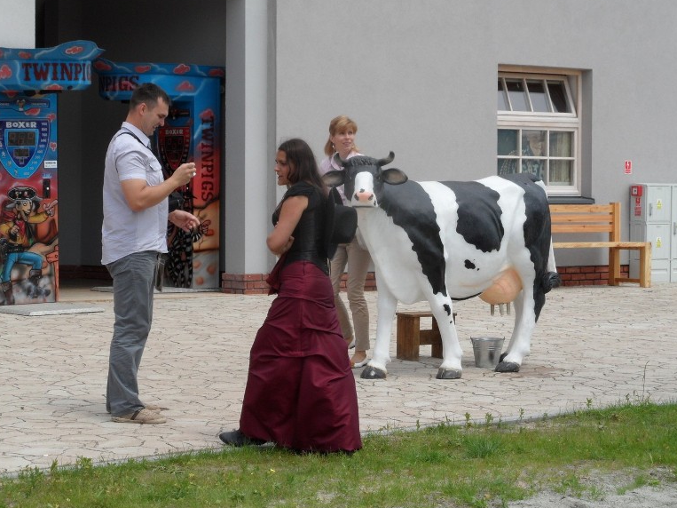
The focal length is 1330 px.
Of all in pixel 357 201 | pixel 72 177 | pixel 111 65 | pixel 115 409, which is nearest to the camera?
pixel 115 409

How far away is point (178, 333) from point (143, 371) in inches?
104

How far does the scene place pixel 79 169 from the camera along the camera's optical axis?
20287 millimetres

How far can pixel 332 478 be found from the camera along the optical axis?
6385mm

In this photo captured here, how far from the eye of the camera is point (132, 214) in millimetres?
7963

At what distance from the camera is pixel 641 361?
10.9m

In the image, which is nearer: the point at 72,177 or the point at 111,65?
the point at 111,65

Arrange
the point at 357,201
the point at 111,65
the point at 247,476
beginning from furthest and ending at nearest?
1. the point at 111,65
2. the point at 357,201
3. the point at 247,476

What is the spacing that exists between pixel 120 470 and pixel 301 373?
116 centimetres

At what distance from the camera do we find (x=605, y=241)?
63.7ft

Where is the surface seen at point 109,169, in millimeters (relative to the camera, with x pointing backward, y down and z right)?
(-8034, -513, -1387)

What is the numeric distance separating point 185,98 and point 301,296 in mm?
10233

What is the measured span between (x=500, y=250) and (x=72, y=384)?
3.40 meters

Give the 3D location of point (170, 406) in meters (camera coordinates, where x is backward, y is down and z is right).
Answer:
(-8.54, 0.98, -1.08)

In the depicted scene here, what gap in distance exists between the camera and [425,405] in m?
8.65

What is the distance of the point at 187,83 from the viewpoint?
668 inches

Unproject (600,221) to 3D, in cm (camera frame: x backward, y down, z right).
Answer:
(-1908, -47, 377)

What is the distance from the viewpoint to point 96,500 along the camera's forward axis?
18.9 ft

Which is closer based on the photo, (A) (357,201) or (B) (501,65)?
(A) (357,201)

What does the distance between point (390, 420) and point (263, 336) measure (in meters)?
1.25

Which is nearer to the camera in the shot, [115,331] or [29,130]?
[115,331]

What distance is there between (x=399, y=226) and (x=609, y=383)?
1911 millimetres

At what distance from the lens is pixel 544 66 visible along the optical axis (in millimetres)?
18877
